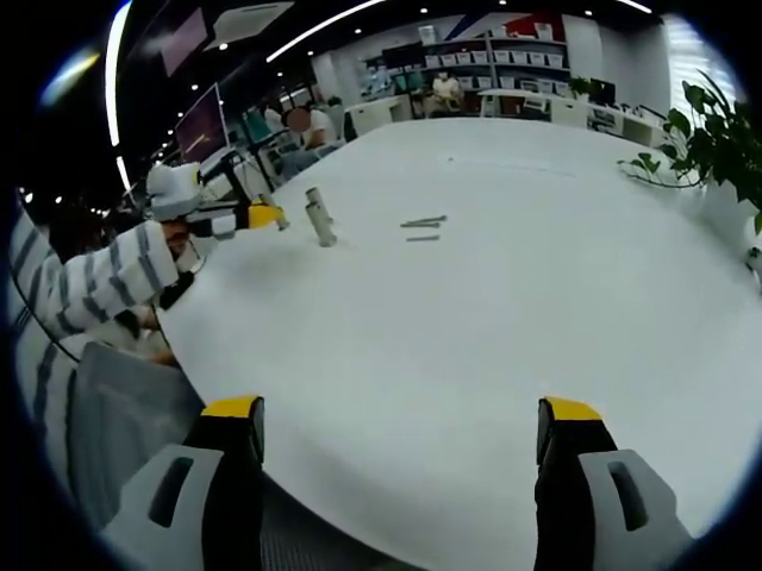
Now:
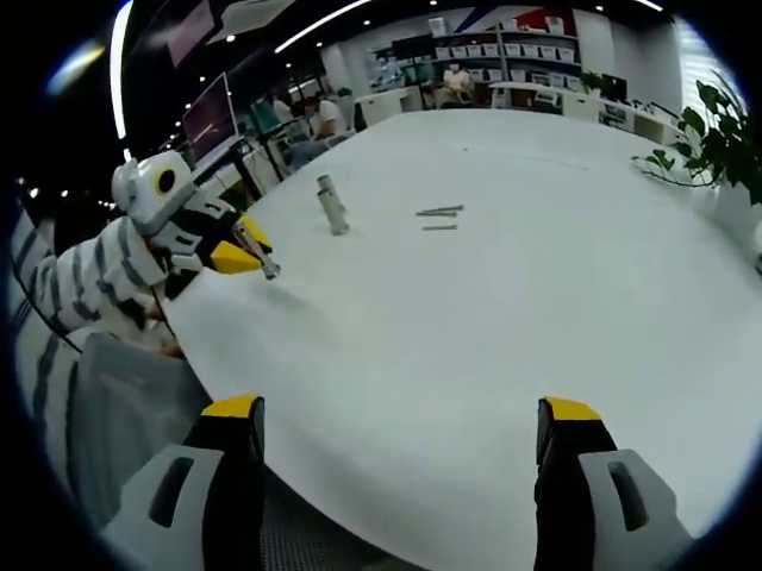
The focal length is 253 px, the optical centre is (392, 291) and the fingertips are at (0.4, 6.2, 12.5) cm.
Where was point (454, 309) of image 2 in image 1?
[438, 317]
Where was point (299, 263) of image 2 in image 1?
[289, 274]
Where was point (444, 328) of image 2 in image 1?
[429, 335]
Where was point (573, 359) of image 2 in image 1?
[563, 362]
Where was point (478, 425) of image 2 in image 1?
[471, 428]
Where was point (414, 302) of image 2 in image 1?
[400, 311]
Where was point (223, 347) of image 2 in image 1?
[217, 356]
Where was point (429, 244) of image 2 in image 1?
[415, 254]
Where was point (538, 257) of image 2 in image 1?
[521, 264]
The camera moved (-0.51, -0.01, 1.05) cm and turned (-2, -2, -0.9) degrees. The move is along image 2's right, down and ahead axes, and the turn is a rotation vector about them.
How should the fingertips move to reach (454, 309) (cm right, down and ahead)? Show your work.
In image 1: (438, 317)
Lens distortion: small
Without the rotation = (438, 317) rotated by (2, 2, 0.9) degrees = (447, 309)
Disparity in x = 447 - 454 = -7 px, too small to triangulate
Depth ~ 20.9 cm
Right of the camera = (x - centre x) * depth / focal length = (454 - 392) * 20.9 / 253 = 5.1 cm
Down from the camera = (y - centre y) * depth / focal length = (309 - 291) * 20.9 / 253 = 1.5 cm
Offset = (right, down, depth) - fingertips = (5.1, 1.5, 20.9) - (0.4, 6.2, 12.5) = (4.7, -4.7, 8.4) cm
Is that point where the fingertips would close? no
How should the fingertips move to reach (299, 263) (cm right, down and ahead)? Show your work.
In image 1: (289, 274)
Lens distortion: small
Without the rotation = (289, 274) rotated by (2, 2, 0.9) degrees = (299, 264)
Disparity in y = 264 - 263 = 1 px, too small to triangulate
Depth ~ 31.4 cm
Right of the camera ~ -12.2 cm
Down from the camera ~ -3.6 cm
Offset = (right, down, depth) - fingertips = (-12.2, -3.6, 31.4) - (0.4, 6.2, 12.5) = (-12.6, -9.8, 18.9) cm
Is that point where the fingertips would close? no
